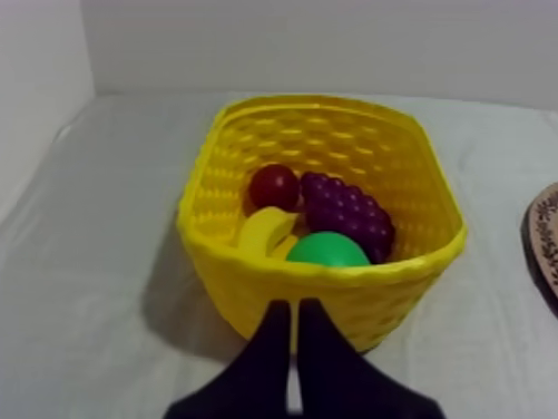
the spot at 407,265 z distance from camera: 23.3 cm.
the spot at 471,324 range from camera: 33.1 cm.
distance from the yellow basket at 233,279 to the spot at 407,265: 10.1 cm.
